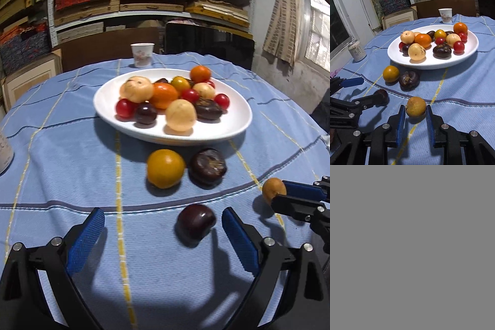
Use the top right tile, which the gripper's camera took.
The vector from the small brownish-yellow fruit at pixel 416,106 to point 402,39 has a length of 20.2 cm.
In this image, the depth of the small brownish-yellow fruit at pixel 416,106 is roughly 12.2 cm.
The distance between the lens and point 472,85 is 14.9 cm.
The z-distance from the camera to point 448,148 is 5.1 cm.
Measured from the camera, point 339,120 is 8.4 cm away.
